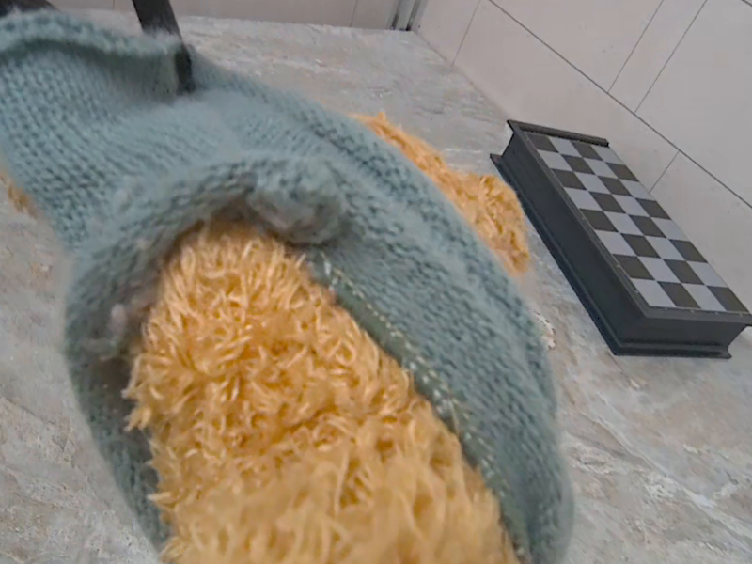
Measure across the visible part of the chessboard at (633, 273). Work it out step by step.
Physical span ≈ 25.0 cm
Endpoints: (511, 129), (702, 355)
Span in the image = √((702 - 511)² + (355 - 129)²) = 296 px
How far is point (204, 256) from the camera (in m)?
0.090
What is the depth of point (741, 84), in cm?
56.2
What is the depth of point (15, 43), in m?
0.105
